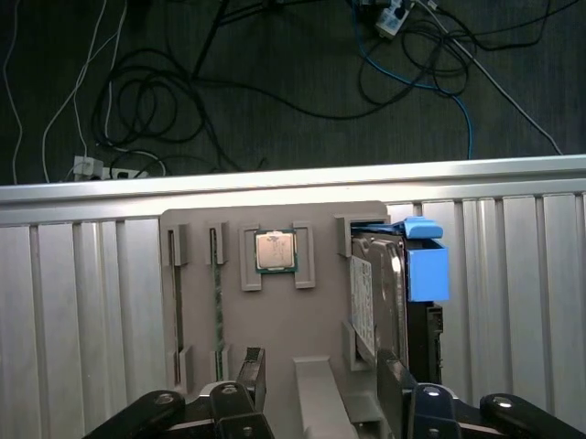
Distance of the surface at (326, 58) from the lens? Tell me briefly.
Answer:
1179 millimetres, roughly.
What depth would a depth sensor at the camera report for the chip at (273, 251)? Tell me briefly.
Answer:
Its depth is about 318 millimetres.
Depth to the grey holder at (275, 337), please. Tell me briefly.
Answer:
Estimated at 329 millimetres.
At what distance from the camera does the bench at (82, 303) appear? Tell me briefly.
Answer:
Maybe 334 millimetres.
Given 3000 millimetres, is the surface at (281, 117) nearer the camera than that? Yes or no?
Answer:
Yes.
Which lies at the greater depth: the surface at (33, 73) or the surface at (71, 295)? Tell me briefly.
Answer:
The surface at (33, 73) is further away.
Range to the surface at (317, 192)? Tell me briefly.
Answer:
Close to 339 millimetres.
Work out how far the surface at (189, 196) is from the camera's viewpoint. Tell me briefly.
Answer:
339 millimetres.
